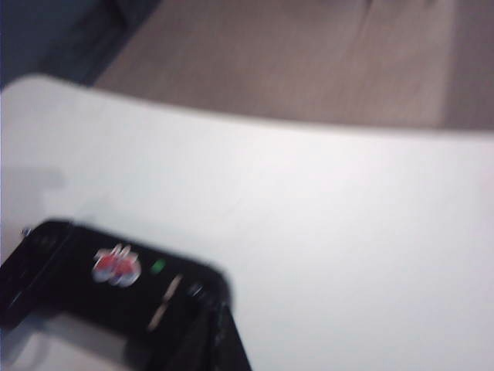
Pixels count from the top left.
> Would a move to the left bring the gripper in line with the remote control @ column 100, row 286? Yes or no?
yes
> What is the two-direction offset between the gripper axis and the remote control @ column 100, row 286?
left by 0.126 metres and down by 0.156 metres
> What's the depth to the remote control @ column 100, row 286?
roughly 0.309 metres
